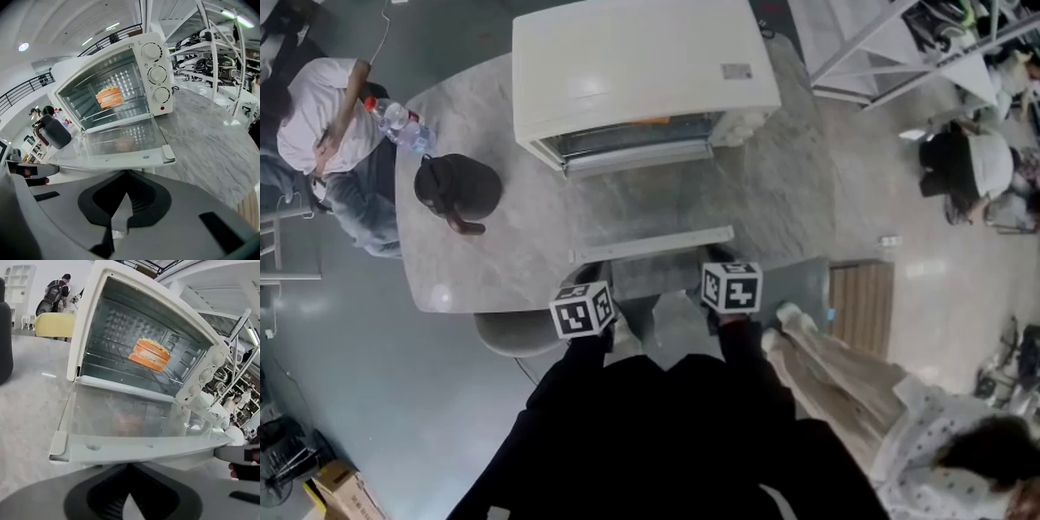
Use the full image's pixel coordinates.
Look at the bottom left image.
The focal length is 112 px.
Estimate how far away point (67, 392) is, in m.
0.242
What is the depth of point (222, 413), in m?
1.753
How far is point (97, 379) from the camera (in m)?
0.268
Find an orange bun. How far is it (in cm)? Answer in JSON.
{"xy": [148, 354], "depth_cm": 29.3}
